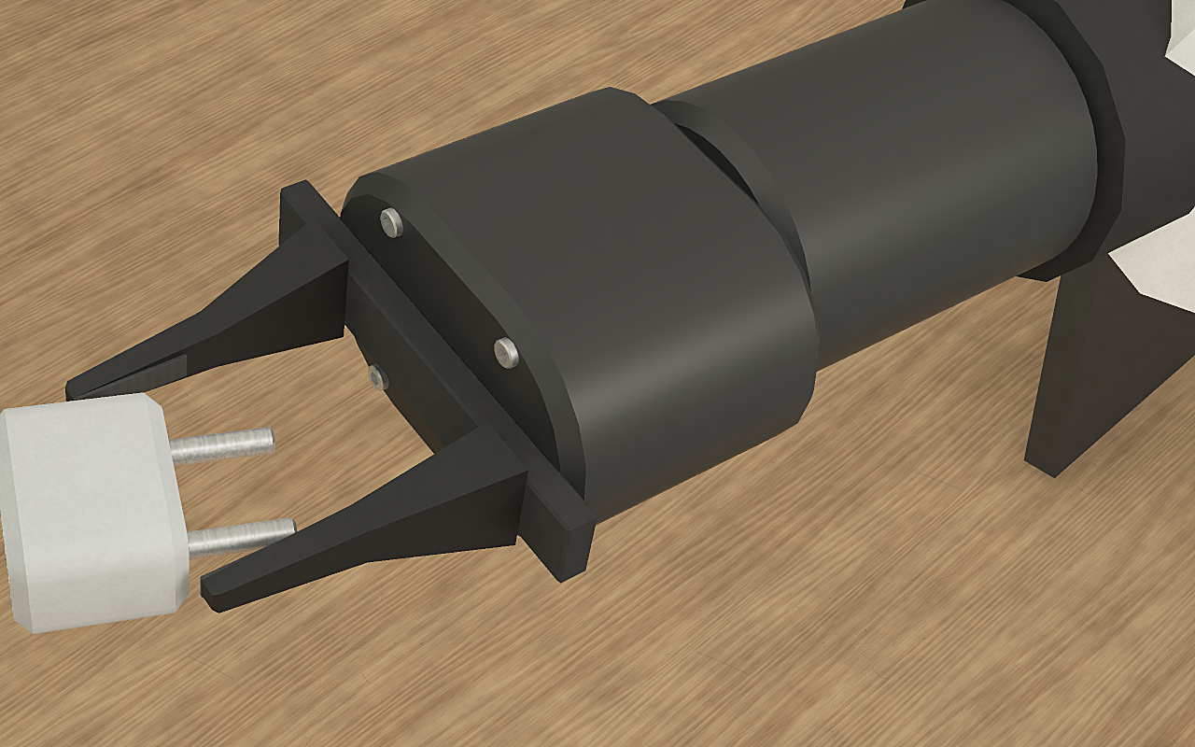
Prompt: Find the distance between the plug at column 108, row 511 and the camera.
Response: about 30.7 cm

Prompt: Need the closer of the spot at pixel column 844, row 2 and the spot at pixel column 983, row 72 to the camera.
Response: the spot at pixel column 983, row 72

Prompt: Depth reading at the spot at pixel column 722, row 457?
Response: about 35.4 cm

